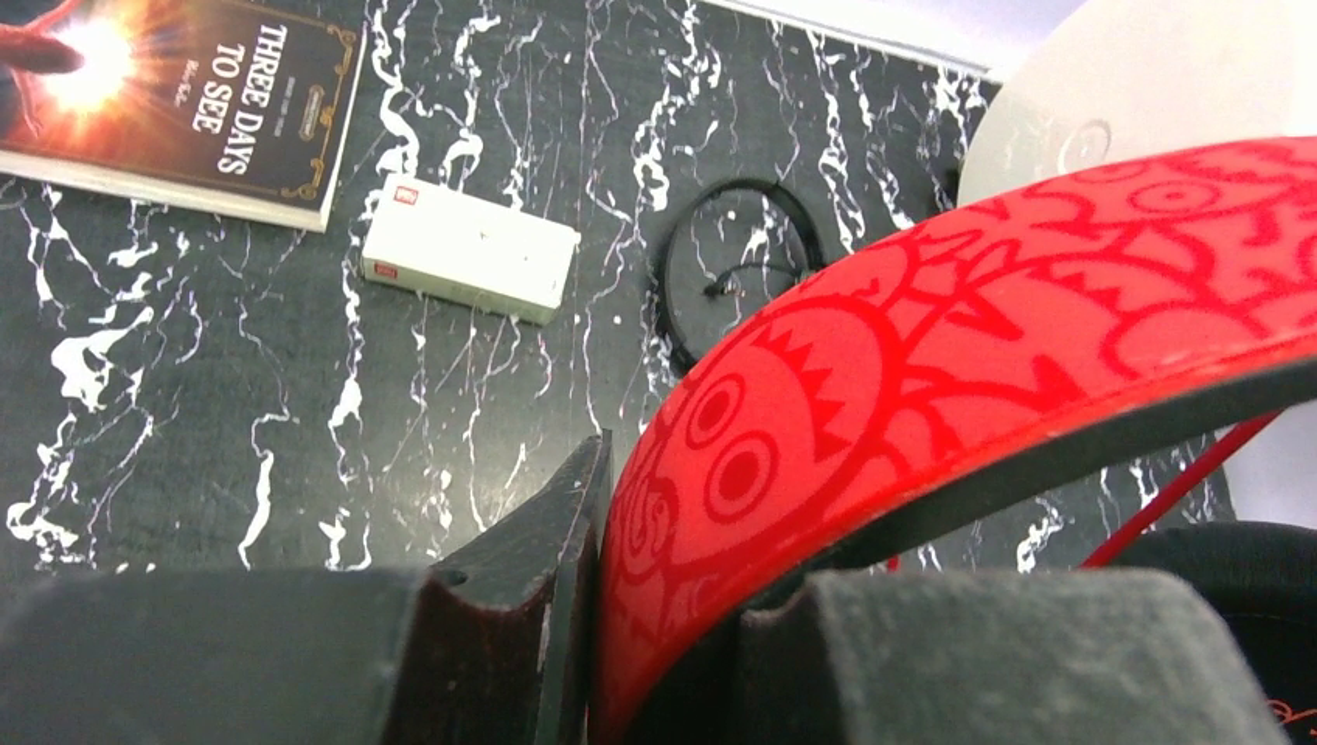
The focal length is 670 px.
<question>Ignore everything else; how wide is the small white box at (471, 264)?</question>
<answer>0.062 m, roughly.</answer>
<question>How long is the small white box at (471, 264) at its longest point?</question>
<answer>It's 0.111 m long.</answer>
